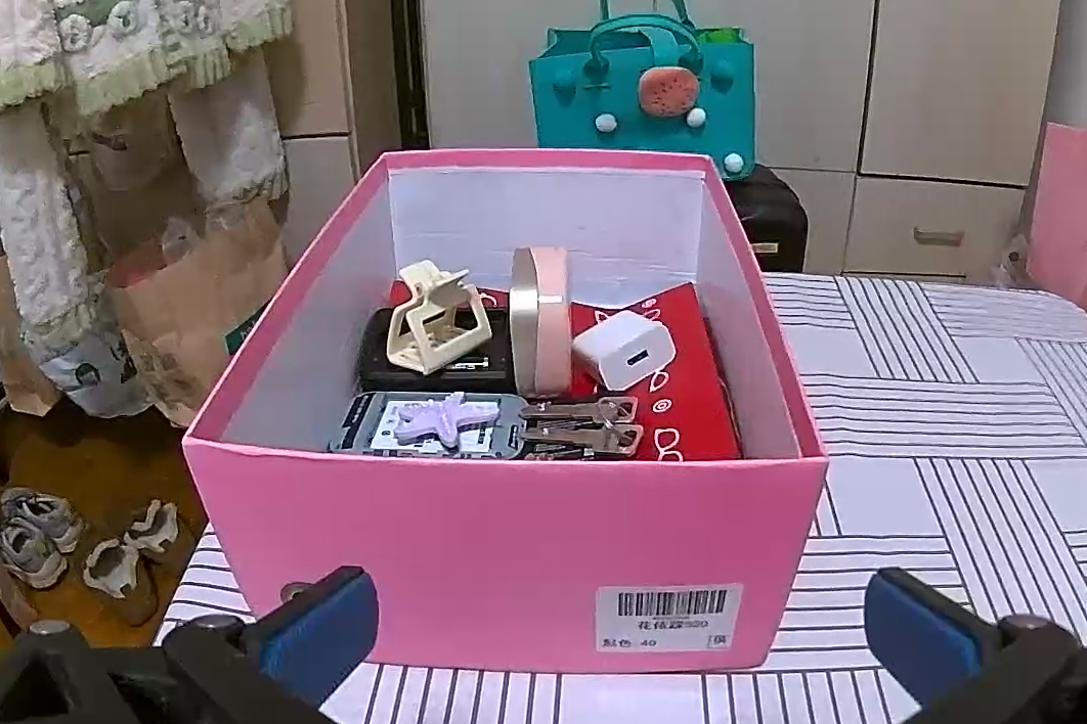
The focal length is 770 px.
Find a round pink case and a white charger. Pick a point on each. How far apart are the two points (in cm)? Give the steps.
Round pink case: pixel (538, 322), depth ~ 37.9 cm
White charger: pixel (624, 350), depth ~ 40.3 cm
Difference across the image ~ 4.5 cm
Depth difference = 40.3 - 37.9 = 2.4 cm
Straight-line distance = sqrt(difference across the image**2 + depth difference**2) = sqrt(4.5**2 + 2.4**2) = 5.1 cm
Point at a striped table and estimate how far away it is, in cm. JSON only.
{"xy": [993, 419], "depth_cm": 42.9}
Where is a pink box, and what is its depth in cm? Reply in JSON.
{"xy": [499, 541], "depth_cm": 23.7}
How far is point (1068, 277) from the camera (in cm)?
98.4
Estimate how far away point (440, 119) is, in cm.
115.0
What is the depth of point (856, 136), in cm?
118.4
